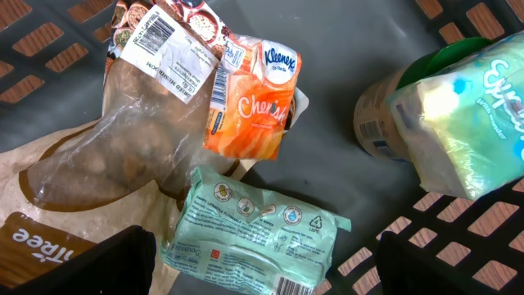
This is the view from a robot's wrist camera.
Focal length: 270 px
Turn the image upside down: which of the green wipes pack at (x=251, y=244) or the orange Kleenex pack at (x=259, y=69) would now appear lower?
the orange Kleenex pack
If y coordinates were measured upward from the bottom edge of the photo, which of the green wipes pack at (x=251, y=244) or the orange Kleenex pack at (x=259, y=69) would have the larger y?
the orange Kleenex pack
